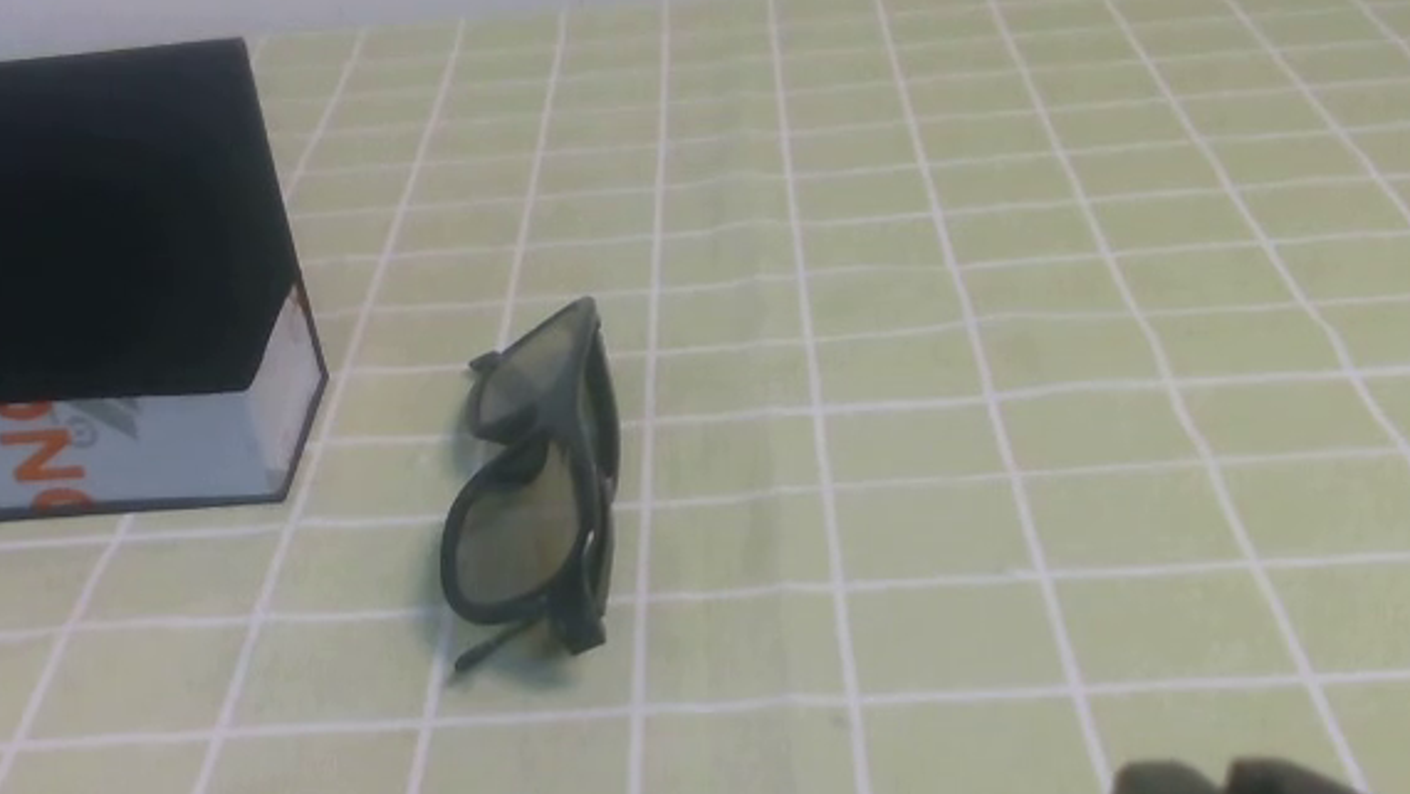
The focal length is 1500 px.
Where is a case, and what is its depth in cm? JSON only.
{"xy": [72, 253], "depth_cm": 42.0}
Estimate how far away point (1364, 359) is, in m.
0.400
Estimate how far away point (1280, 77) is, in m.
0.563
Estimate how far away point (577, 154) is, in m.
0.580
